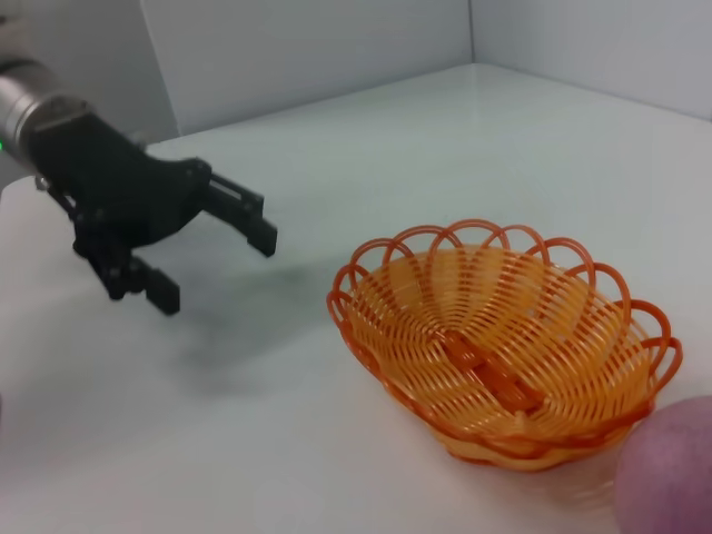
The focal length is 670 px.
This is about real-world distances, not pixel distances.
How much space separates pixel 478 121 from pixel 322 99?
0.816 feet

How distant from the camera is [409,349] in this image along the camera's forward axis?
1.107 feet

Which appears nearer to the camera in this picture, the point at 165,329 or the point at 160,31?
the point at 165,329

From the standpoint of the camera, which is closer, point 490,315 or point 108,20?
point 490,315

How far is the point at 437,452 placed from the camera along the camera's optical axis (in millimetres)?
283

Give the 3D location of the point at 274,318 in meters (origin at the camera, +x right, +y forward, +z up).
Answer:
(-0.053, 0.399, -0.030)

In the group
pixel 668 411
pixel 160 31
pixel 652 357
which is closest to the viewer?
pixel 668 411

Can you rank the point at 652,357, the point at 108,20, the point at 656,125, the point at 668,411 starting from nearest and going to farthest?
1. the point at 668,411
2. the point at 652,357
3. the point at 656,125
4. the point at 108,20

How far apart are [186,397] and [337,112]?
1.659ft

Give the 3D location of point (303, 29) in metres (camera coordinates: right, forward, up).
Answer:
(-0.071, 0.797, 0.282)

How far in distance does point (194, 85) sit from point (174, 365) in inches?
19.64

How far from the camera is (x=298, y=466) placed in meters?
0.288

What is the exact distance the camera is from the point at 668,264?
15.05 inches

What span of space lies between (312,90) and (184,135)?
164 mm

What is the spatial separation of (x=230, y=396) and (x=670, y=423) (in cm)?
20.5

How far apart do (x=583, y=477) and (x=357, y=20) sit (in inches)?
26.62

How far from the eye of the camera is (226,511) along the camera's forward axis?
27.2 centimetres

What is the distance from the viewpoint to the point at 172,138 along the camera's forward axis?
822 mm

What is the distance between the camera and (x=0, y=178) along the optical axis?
1070 millimetres

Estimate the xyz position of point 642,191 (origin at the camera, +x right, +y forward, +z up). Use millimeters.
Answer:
(193, 468, 53)

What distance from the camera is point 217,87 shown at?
79.4 cm

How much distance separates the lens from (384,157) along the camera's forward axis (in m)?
0.621
